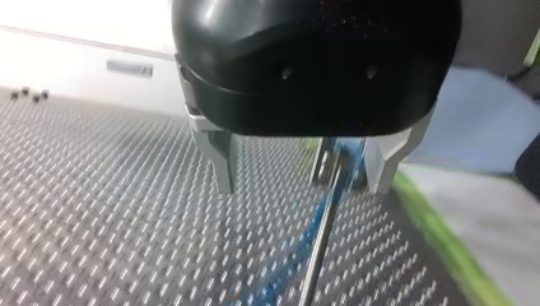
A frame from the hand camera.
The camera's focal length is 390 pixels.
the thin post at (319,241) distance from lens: 9 inches.
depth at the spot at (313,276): 9 inches.
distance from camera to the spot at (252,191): 17 inches.
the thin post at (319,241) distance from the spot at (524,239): 15 inches.
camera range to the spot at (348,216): 17 inches.
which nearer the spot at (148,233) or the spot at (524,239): The spot at (148,233).
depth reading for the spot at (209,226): 14 inches.
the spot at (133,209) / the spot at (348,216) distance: 9 inches.
